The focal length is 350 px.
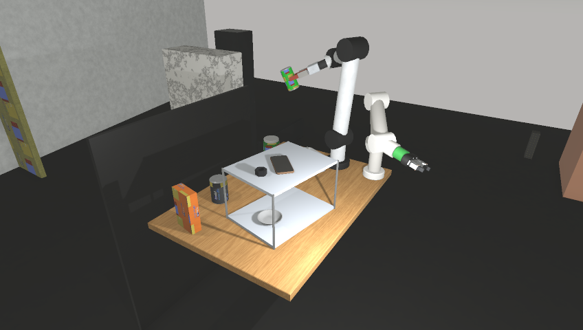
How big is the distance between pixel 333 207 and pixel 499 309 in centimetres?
133.4

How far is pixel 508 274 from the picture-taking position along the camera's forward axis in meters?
2.254

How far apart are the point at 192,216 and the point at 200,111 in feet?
2.362

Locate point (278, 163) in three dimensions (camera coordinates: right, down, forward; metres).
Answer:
(-0.048, -0.007, 1.324)

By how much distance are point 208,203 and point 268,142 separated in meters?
0.468

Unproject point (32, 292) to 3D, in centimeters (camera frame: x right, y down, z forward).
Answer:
(-155.4, 76.6, 208.9)

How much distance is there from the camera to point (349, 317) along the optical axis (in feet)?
6.392

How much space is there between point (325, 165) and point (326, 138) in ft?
1.494

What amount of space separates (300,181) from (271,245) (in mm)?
253

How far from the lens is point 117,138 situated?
1.456 metres

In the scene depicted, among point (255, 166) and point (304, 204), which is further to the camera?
point (304, 204)

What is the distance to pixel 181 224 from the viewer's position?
134.5 cm

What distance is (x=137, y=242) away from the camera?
1680 mm

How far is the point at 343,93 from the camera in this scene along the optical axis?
1612 mm

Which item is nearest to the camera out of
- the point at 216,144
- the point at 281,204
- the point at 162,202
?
the point at 281,204

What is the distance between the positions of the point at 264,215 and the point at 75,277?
62.05 inches

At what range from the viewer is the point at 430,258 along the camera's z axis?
2385mm

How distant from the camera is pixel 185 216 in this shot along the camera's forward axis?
1291 millimetres

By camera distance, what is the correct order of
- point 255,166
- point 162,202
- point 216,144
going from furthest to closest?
point 216,144 > point 162,202 > point 255,166

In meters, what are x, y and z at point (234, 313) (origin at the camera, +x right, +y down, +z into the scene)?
(-0.320, 0.841, 1.966)

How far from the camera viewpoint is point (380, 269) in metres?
2.288

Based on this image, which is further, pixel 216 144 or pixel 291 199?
pixel 216 144
